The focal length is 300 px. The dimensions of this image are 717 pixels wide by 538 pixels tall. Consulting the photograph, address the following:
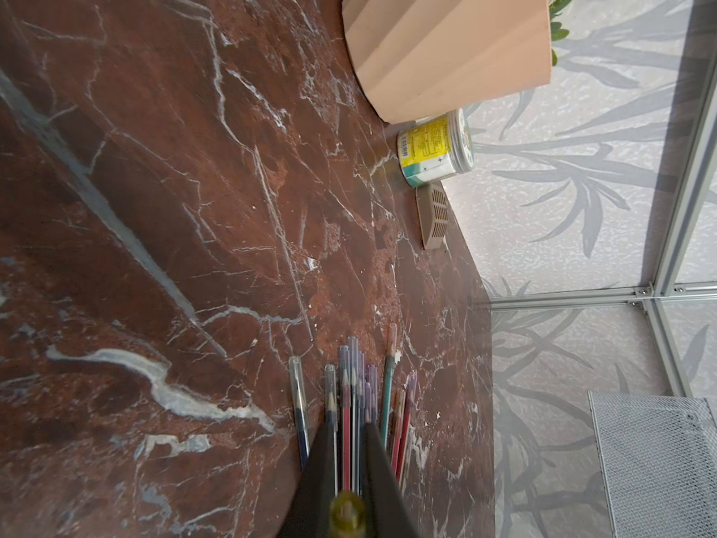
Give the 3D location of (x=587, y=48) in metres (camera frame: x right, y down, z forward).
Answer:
(0.321, -0.291, 0.436)

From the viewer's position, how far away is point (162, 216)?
0.495 feet

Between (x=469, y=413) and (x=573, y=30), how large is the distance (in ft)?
1.96

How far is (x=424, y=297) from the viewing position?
18.07 inches

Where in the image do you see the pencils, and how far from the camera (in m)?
(355, 396), 0.265 m

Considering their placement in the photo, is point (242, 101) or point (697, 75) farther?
point (697, 75)

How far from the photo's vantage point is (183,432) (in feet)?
0.48

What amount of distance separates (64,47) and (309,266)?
0.564 feet

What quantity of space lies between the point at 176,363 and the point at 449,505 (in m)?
0.47

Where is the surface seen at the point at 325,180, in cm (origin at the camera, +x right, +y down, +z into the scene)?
(-3.1, -7.6, 27.6)

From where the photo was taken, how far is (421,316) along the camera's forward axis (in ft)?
1.45

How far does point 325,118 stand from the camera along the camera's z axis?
0.939ft

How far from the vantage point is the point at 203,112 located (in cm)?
17.7

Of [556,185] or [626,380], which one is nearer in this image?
[556,185]

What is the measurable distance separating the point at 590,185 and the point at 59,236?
2.517ft

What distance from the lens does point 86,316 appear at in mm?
120

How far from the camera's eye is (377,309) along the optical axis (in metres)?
0.33

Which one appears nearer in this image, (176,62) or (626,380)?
(176,62)
